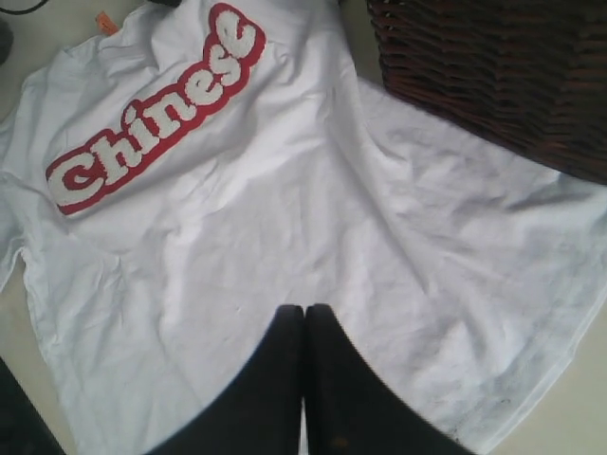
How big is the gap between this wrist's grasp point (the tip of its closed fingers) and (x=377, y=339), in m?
0.25

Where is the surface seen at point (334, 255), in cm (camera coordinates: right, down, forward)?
(2.8, 3.9, 39.2)

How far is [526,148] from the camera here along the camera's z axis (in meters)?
0.36

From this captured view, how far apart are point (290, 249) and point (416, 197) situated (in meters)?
0.12

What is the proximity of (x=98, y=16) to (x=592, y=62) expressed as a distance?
540mm

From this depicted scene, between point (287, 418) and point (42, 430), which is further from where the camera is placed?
point (42, 430)

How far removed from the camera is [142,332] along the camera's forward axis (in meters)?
0.41

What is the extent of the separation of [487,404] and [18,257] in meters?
0.46

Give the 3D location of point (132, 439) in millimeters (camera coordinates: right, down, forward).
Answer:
(-138, 188, 387)

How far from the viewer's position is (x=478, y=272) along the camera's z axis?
0.35 m

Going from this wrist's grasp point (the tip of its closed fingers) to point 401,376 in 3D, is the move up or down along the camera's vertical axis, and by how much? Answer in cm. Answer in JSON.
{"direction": "down", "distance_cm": 8.8}

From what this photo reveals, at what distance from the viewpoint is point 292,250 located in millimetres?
403

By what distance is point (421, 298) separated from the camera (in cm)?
35.9

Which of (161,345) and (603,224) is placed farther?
(161,345)

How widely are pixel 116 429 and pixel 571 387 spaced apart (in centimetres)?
34.8

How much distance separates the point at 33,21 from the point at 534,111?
634 millimetres

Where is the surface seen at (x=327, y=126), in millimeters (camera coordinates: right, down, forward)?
(25, -77, 432)

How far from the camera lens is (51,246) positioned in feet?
1.55

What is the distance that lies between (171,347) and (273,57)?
0.970 feet

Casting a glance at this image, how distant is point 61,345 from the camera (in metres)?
0.44

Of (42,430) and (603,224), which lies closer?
(603,224)

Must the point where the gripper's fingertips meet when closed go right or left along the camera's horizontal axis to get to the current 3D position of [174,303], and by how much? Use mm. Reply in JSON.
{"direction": "left", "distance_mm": 112}

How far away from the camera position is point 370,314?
36.6 cm

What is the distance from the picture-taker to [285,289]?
39.4 cm

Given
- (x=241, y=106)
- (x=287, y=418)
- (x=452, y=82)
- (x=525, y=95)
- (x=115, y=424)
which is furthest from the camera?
(x=241, y=106)

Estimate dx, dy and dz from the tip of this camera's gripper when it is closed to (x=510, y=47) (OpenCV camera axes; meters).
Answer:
(0.118, -0.126, 0.148)

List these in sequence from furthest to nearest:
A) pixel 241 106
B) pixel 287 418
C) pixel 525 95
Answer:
pixel 241 106, pixel 525 95, pixel 287 418
